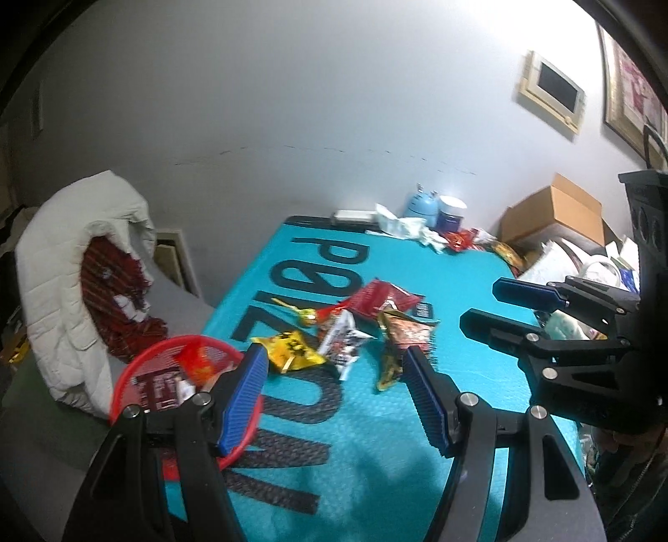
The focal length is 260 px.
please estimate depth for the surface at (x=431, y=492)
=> Estimated at 18.6 cm.
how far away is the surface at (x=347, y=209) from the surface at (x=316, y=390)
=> It's about 51.7 cm.
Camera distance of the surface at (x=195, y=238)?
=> Around 82.5 cm.
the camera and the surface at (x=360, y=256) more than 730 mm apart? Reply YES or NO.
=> NO
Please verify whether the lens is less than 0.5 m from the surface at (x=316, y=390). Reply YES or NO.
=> YES
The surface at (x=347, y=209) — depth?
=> 68.6 cm, roughly.
